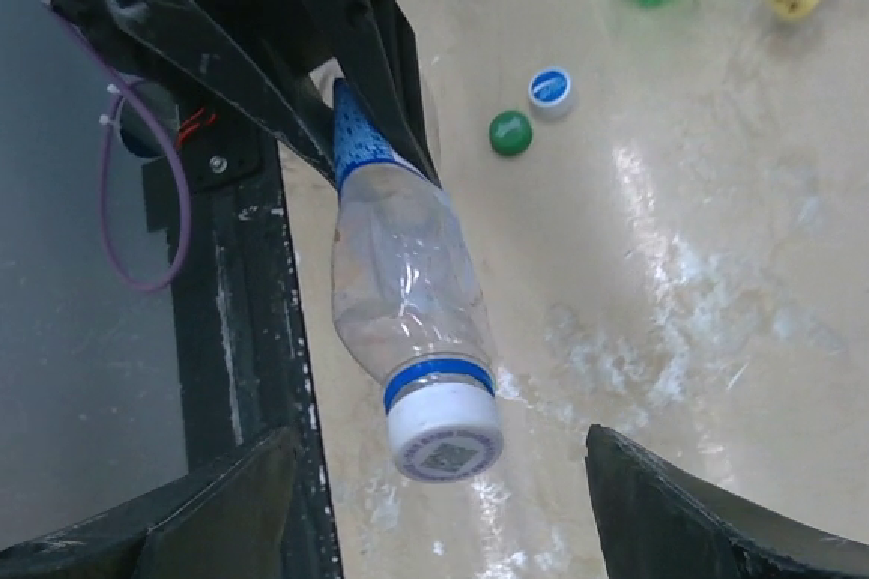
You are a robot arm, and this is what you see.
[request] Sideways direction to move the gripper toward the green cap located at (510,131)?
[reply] right
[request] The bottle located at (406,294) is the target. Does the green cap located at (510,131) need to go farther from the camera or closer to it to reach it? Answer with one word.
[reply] closer
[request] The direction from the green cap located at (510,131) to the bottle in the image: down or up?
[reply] down
